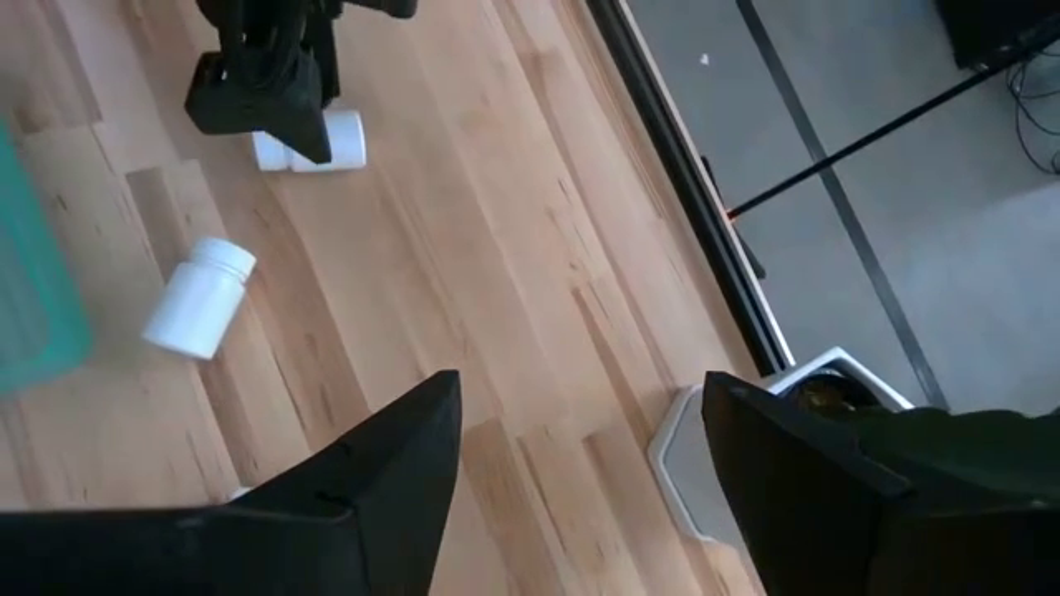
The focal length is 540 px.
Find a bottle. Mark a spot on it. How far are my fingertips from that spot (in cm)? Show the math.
Where the fingertips would meet: pixel (592, 391), depth: about 10.9 cm
Bottle: pixel (192, 315), depth: about 31.7 cm
Ahead = object depth - fingertip depth = 31.7 - 10.9 = 20.8 cm
Right of the fingertips: about -21.6 cm
Down from the fingertips: about -0.9 cm
Straight-line distance = sqrt(ahead^2 + right^2 + down^2) = sqrt(20.8^2 + (-21.6)^2 + (-0.9)^2) = 30.0 cm
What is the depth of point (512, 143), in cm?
45.5
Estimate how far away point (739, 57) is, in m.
1.785
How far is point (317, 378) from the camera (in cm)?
36.6
